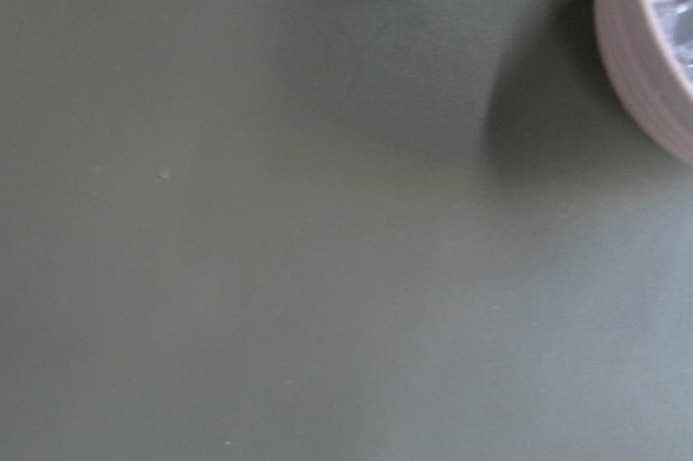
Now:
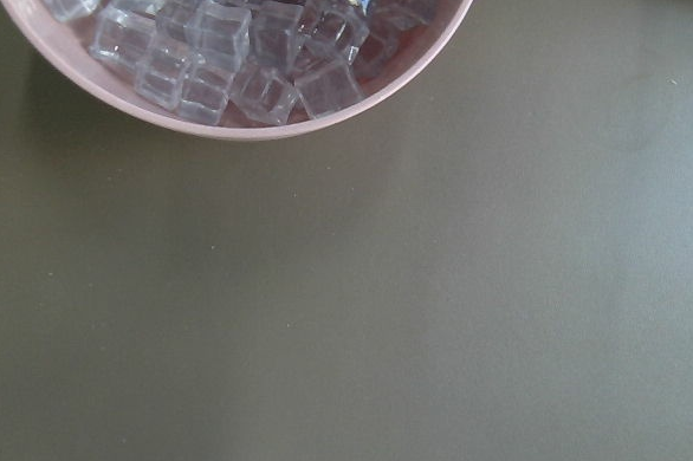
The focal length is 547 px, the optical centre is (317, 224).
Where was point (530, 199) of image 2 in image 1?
out of view
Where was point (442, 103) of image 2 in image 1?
out of view
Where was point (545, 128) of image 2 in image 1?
out of view
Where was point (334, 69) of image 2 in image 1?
out of view
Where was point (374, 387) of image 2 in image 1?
out of view
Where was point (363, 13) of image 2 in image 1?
out of view
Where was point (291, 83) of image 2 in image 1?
out of view
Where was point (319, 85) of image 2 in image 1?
out of view
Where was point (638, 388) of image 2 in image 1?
out of view
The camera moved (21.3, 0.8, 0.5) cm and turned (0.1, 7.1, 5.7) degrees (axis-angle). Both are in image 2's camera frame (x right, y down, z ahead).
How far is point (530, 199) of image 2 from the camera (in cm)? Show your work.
Same point in image 1: out of view, so can't triangulate
Depth ≈ 30.9 cm
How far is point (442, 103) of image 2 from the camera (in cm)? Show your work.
Same point in image 1: out of view, so can't triangulate
Depth ≈ 30.8 cm
